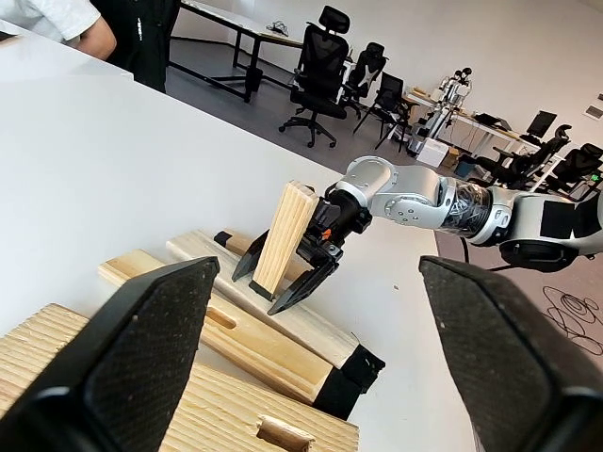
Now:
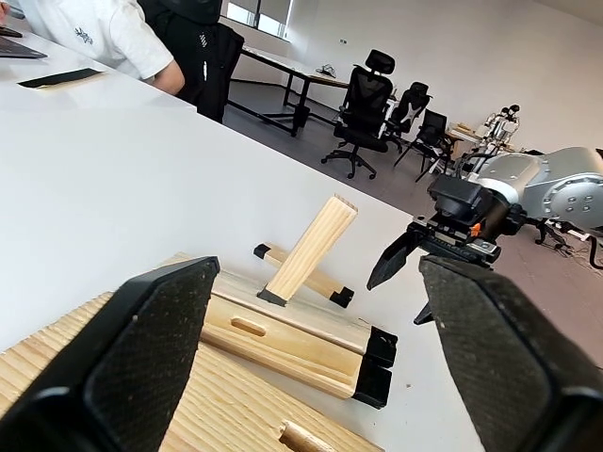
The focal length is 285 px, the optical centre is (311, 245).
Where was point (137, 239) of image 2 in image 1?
[78, 237]
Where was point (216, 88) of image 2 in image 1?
[154, 51]
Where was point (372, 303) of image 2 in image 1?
[339, 282]
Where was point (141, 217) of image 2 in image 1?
[80, 210]
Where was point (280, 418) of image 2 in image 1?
[256, 414]
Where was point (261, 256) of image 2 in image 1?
[223, 244]
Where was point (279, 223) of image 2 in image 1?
[239, 206]
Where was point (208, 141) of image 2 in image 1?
[151, 115]
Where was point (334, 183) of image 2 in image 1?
[295, 157]
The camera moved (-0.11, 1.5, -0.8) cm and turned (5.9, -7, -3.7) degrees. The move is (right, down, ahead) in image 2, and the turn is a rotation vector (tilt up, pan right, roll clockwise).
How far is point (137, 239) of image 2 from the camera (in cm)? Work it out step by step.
In image 1: (78, 237)
Lens distortion: small
With the camera's turn undone = (78, 237) rotated by (-5.9, 7, 3.7) degrees = (131, 253)
Disparity in y = 253 - 239 = 14 px
Pixels from centre = 253 - 245 = 8 px
Depth = (focal length * move down - pixels from centre * move ahead) / disparity = (285 * 1.5 - 8 * (-0.8)) / 14 = (427.5 - (-6.4)) / 14 = 433.9 / 14 = 31.0 cm
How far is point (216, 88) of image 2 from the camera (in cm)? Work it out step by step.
In image 1: (154, 51)
Lens distortion: small
With the camera's turn undone = (154, 51) rotated by (-5.9, 7, 3.7) degrees = (215, 92)
Disparity in y = 92 - 88 = 4 px, too small to triangulate
Depth by eye ≈ 121.1 cm
